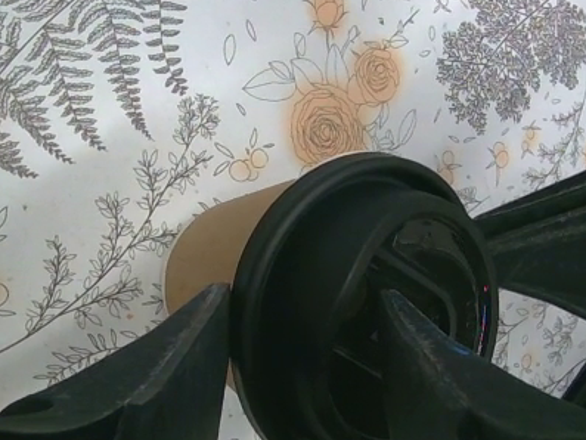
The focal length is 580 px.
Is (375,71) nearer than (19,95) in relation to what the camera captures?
No

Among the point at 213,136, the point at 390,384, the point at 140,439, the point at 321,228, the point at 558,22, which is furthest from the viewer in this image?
the point at 558,22

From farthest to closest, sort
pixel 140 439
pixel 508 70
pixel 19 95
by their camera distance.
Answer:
1. pixel 508 70
2. pixel 19 95
3. pixel 140 439

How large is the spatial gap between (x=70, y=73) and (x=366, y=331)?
0.140 metres

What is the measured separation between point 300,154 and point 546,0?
20.4 centimetres

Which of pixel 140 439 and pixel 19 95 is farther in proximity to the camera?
pixel 19 95

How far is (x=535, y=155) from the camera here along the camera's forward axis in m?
0.344

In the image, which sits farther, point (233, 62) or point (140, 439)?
point (233, 62)

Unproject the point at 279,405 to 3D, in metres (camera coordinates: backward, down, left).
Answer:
(-0.141, 0.046, 0.003)

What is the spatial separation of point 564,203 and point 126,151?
0.153 meters

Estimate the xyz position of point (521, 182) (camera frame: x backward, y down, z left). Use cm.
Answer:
(-33.8, -2.2, -13.5)

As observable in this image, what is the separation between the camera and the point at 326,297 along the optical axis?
13.3cm

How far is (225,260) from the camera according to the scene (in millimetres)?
177

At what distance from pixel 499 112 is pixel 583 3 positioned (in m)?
0.113

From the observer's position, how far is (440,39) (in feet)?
0.988

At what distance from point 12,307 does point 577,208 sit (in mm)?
189

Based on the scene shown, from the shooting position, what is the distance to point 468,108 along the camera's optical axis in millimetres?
313

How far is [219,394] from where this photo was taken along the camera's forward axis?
129mm

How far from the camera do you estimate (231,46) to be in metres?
0.239

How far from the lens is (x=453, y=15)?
1.005 feet

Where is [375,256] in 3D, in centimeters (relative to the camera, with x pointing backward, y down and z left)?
(-14.2, 0.9, -2.0)

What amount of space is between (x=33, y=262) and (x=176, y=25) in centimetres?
10.3

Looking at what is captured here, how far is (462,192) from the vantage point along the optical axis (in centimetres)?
31.2
